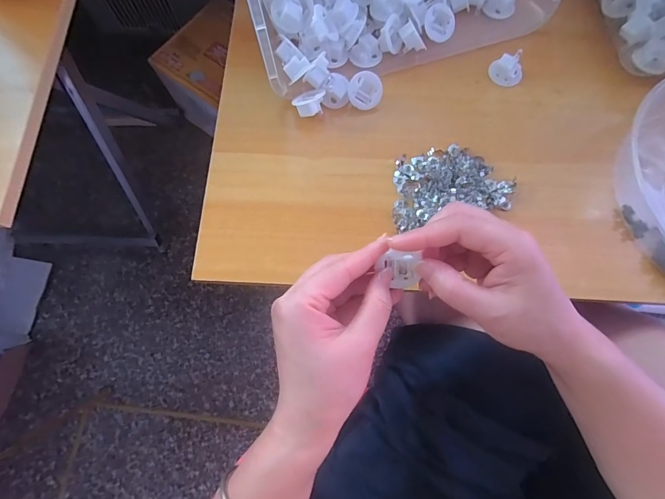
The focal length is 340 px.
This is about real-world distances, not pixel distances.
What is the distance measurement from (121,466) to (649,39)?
107.0cm

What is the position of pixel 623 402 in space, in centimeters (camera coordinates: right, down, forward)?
(18.3, 9.6, 21.3)

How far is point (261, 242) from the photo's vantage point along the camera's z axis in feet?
0.98

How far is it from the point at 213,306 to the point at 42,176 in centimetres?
60.2

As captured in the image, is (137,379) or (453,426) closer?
(453,426)

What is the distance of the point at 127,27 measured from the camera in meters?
1.02

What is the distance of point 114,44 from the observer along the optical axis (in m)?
1.01

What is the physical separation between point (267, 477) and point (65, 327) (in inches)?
33.11

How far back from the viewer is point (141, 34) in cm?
104.5

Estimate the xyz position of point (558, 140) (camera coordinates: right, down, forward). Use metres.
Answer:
(0.224, -0.108, 0.335)

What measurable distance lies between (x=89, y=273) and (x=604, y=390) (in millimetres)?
992

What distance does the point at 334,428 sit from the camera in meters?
0.19

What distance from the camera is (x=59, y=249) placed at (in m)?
0.85

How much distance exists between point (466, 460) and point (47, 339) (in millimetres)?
928

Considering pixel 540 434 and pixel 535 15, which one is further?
pixel 535 15

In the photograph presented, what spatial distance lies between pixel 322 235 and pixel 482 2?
12.86 inches

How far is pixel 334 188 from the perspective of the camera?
0.31m

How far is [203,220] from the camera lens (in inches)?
12.12

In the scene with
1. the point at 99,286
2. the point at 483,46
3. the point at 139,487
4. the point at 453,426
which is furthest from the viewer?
the point at 99,286

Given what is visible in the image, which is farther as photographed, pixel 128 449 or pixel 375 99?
pixel 128 449

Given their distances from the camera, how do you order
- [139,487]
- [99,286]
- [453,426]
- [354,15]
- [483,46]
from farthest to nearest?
[99,286] > [139,487] > [483,46] > [354,15] > [453,426]

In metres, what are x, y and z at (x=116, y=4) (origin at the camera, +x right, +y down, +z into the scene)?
(-0.632, -0.715, 1.000)

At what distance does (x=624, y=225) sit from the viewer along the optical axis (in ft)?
1.00
